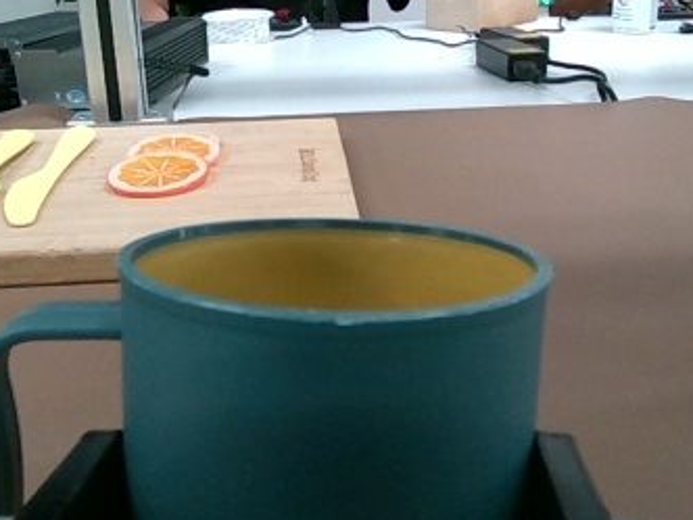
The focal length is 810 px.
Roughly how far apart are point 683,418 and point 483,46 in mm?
716

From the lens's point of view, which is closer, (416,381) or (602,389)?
(416,381)

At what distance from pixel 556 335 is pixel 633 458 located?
7.9 centimetres

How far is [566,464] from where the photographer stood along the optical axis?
14.2 centimetres

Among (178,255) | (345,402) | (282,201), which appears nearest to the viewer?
(345,402)

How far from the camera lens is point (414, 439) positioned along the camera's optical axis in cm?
11.5

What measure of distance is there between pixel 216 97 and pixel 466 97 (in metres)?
0.247

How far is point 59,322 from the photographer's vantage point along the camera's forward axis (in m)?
0.139

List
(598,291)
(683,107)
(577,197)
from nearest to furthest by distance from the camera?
1. (598,291)
2. (577,197)
3. (683,107)

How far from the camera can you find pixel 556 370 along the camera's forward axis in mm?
301

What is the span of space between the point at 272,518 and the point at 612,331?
0.241m

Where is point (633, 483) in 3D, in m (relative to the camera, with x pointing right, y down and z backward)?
(0.085, 0.066, -0.242)

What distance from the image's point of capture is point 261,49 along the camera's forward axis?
3.571 ft

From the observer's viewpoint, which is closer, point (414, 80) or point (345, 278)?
point (345, 278)

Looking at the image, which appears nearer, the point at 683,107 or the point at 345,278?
the point at 345,278

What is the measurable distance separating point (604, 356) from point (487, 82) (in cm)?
57.7

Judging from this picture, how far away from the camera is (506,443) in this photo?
0.127m

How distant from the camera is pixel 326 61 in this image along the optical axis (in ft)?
3.226

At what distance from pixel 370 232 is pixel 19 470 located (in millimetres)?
83

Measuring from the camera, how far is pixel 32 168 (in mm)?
493

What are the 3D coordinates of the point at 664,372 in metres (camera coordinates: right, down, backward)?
(0.117, 0.041, -0.297)

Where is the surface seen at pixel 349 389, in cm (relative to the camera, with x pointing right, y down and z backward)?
(0.1, 1.7, -11.2)

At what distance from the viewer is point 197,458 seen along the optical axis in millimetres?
119
